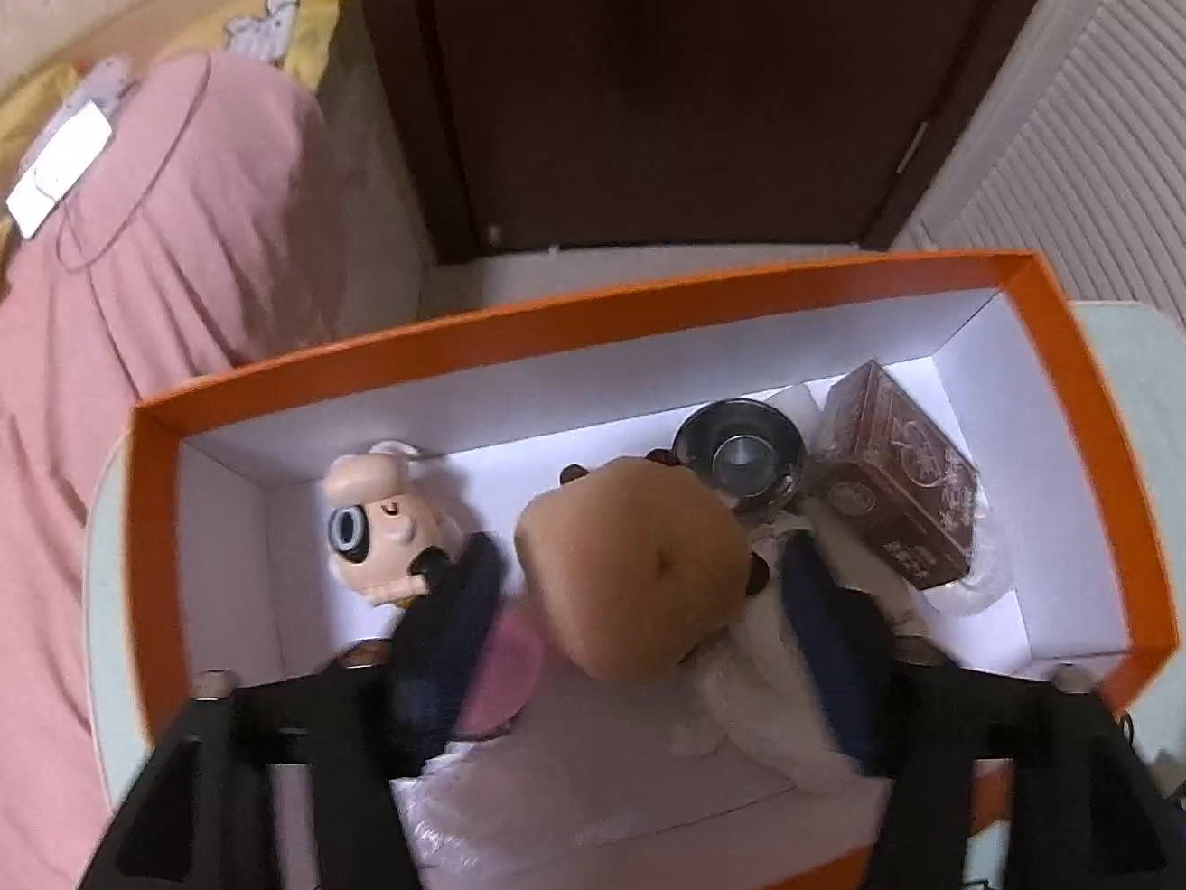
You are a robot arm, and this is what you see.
For the brown carton at pixel column 884, row 468, the stationary target, which direction must the round brown plush be moved horizontally in the image? Right.
Would you say the round brown plush is narrower than 3 in? True or false? True.
